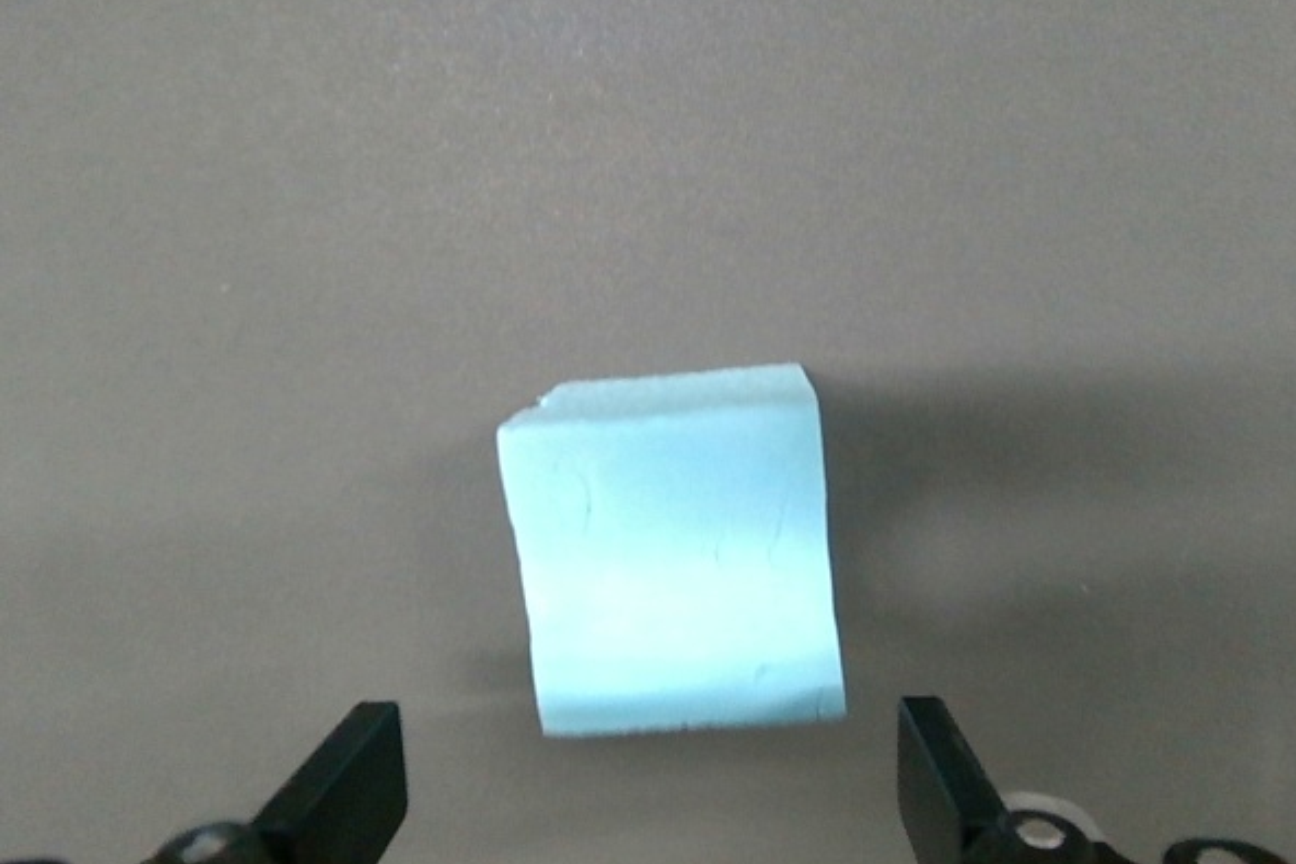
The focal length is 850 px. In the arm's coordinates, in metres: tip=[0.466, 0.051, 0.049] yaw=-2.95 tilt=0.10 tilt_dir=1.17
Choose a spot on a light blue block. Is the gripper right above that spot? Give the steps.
Light blue block: pixel (664, 495)
Where the gripper would land: (680, 634)
Offset right in the image ≈ 0.003 m
Offset up in the image ≈ 0.053 m
Image right, in the arm's axes = (cos(yaw), sin(yaw)) = (cos(-2.95), sin(-2.95)) = (-0.982, -0.190)
Image up, in the arm's axes = (-sin(yaw), cos(yaw)) = (0.190, -0.982)
Move = offset right × image right + offset up × image up = 0.003 × (-0.982, -0.190) + 0.053 × (0.190, -0.982) = (0.007, -0.053) m
Goal = tip + move = (0.466, 0.051) + (0.007, -0.053) = (0.473, -0.002) m
Distance to move = √(0.007² + (-0.053)²) = 0.053 m
Lined up (within 0.02 m)? 0.053 ≥ 0.02, so no
